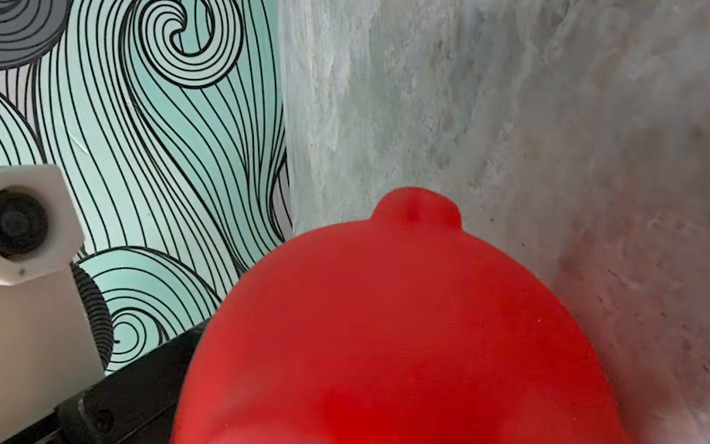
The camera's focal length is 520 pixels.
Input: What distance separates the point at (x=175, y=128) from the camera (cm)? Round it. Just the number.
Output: 57
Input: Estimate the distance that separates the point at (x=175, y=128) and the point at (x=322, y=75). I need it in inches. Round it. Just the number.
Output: 11
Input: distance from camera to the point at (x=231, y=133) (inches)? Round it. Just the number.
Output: 23
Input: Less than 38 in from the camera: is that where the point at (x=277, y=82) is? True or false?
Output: True.
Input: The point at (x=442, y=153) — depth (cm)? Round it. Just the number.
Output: 20
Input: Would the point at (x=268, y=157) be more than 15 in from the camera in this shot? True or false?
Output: True.
